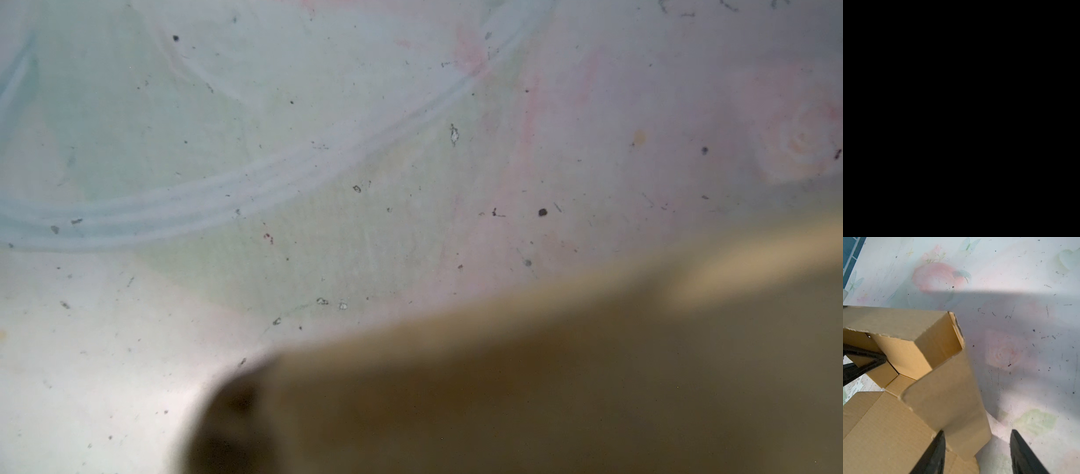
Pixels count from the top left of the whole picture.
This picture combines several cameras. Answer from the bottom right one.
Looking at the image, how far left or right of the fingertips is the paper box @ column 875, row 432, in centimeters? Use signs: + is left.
+15.1

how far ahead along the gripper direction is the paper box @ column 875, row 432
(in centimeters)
7.6

